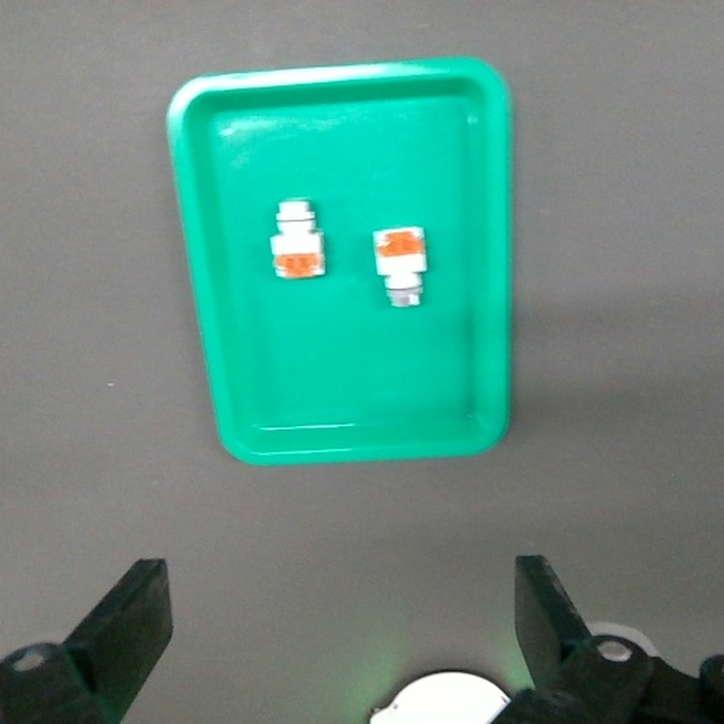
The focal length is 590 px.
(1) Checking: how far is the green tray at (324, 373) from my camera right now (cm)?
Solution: 55.3 centimetres
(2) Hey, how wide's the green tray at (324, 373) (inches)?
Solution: 10.4 inches
